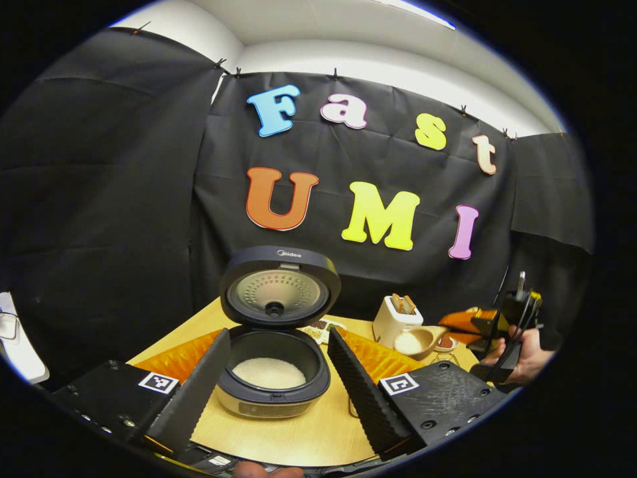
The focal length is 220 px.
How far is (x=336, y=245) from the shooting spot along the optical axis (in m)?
0.894

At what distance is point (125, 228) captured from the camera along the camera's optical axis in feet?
1.779

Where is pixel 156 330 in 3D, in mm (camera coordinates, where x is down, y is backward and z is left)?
(503, -699, 753)

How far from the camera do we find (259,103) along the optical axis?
778 millimetres

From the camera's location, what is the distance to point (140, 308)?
0.628 m

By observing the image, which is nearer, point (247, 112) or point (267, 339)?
point (267, 339)

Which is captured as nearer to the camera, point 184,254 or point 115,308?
point 115,308

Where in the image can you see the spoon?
(412,342)

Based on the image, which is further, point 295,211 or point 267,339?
point 295,211

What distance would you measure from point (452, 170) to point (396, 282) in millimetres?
671

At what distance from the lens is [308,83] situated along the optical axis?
2.520ft

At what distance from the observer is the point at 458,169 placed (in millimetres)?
829

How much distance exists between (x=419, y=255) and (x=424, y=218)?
19.3 cm

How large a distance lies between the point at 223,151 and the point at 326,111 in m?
0.509

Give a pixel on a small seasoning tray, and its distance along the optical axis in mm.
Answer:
(318, 326), 701 mm

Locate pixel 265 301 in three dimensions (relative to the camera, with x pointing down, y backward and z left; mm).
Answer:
(139, -390, 102)

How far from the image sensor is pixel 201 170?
790mm

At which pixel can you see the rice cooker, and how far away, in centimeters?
(270, 392), 24.8 centimeters

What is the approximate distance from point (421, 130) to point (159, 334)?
1.685m

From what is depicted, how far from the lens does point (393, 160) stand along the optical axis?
0.839m
